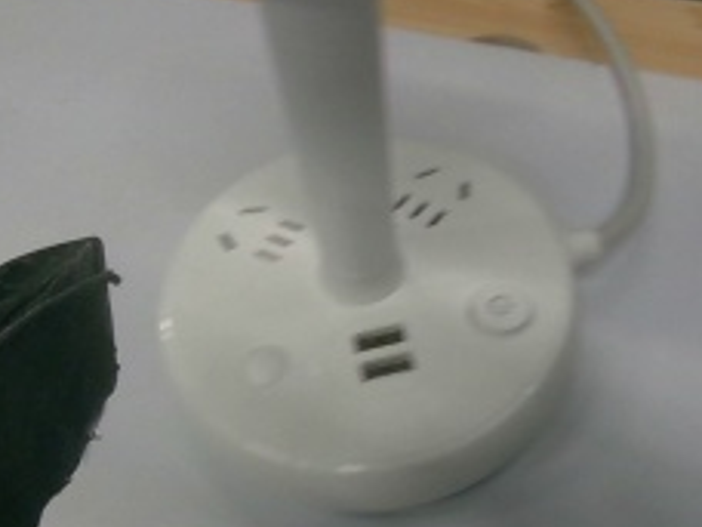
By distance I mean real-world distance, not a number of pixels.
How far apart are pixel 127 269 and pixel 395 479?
0.13 m

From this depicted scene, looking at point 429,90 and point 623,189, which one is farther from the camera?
point 429,90

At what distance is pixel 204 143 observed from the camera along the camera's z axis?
0.908 ft

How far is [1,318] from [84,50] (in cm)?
30.1

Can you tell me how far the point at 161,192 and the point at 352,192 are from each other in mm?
131

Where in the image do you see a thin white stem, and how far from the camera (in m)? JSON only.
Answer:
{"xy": [334, 121], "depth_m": 0.137}

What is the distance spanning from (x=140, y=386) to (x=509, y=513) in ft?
0.37

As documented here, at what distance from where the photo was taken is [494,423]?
159 millimetres

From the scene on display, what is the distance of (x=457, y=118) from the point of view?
272 mm

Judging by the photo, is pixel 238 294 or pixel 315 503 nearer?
pixel 315 503

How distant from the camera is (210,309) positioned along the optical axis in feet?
0.61

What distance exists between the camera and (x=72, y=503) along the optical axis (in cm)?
18.7

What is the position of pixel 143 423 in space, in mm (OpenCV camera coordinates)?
(-60, 47, 200)

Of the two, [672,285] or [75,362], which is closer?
[75,362]

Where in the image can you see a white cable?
(638,115)

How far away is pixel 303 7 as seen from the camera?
117 mm

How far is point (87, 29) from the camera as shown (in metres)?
0.34

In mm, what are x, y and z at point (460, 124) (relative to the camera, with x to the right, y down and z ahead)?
(45, -56, 269)

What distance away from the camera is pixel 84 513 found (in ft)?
0.61
